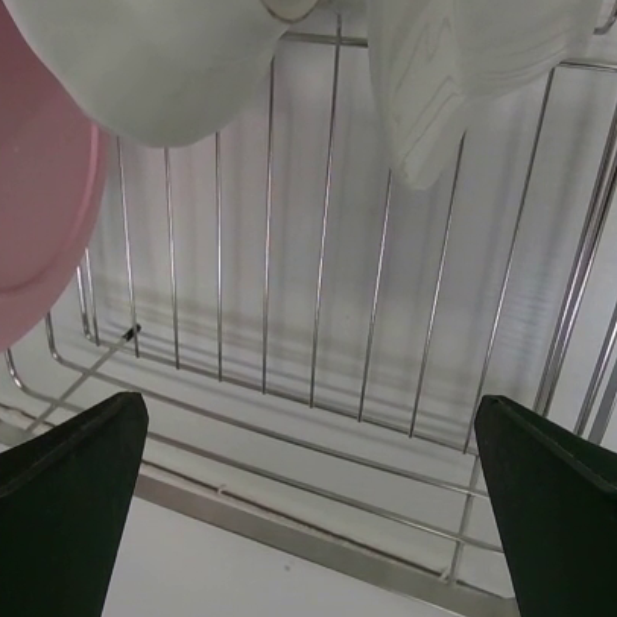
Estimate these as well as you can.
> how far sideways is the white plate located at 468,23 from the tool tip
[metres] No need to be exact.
0.04 m right.
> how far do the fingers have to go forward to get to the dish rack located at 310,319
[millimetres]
About 144 mm.
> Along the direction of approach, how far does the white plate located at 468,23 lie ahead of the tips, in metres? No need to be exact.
About 0.05 m.
